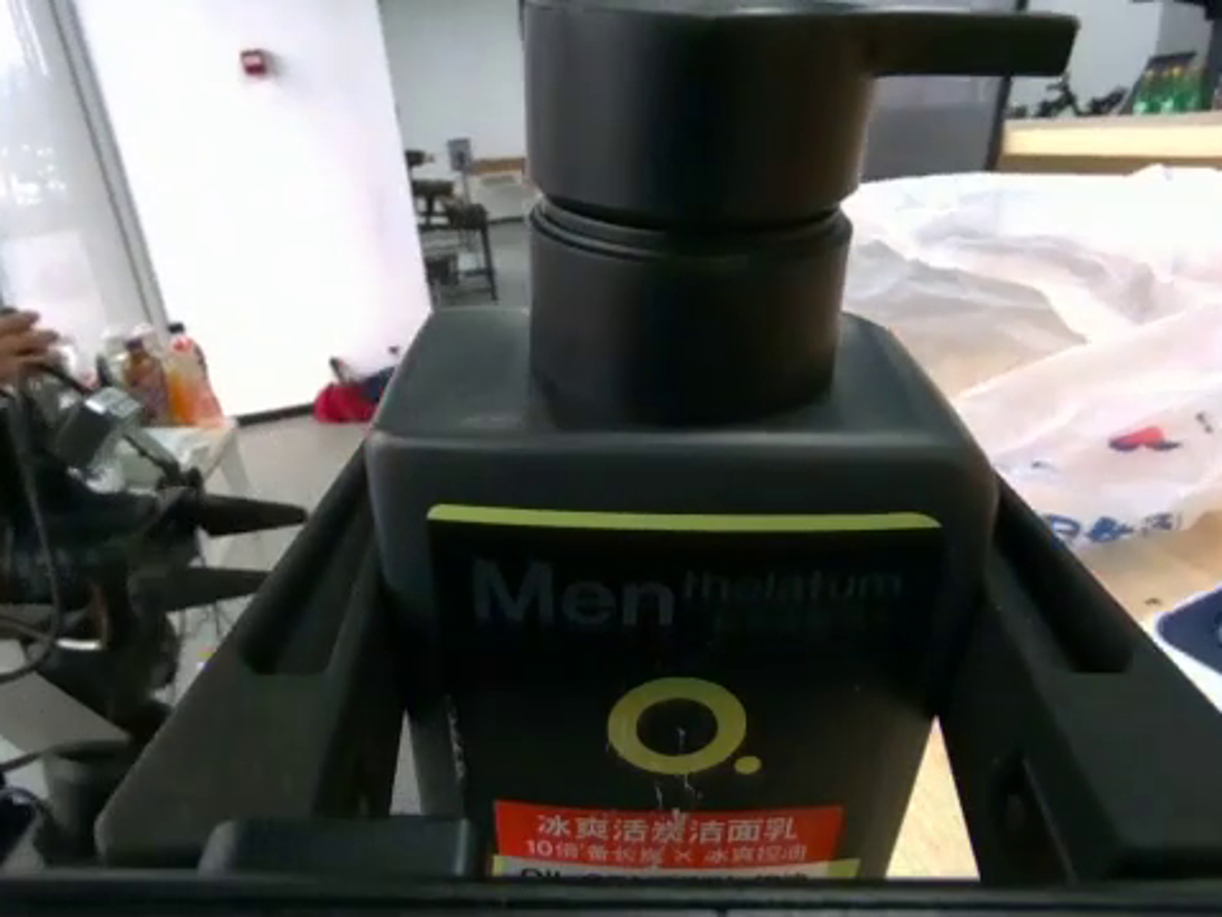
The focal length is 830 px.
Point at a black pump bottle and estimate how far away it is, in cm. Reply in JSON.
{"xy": [686, 485], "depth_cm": 7.8}
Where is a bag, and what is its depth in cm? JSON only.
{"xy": [1126, 309], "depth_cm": 47.9}
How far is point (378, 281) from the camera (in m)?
3.49
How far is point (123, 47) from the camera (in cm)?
297.6
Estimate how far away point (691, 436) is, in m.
0.08
